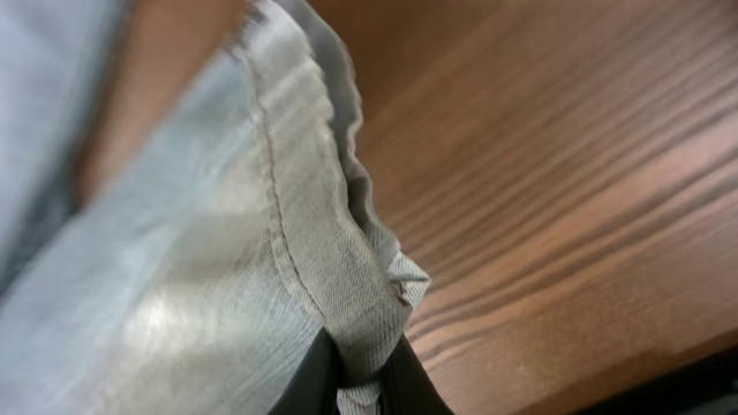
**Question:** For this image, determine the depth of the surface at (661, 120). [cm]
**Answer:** Approx. 18.5 centimeters

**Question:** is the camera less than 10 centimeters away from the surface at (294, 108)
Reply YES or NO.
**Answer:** NO

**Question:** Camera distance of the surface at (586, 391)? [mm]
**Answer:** Approx. 239 millimeters

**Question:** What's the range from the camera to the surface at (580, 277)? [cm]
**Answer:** Approx. 21.7 centimeters

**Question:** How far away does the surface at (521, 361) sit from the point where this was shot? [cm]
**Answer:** Approx. 24.1 centimeters

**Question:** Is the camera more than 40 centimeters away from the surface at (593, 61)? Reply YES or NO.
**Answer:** NO

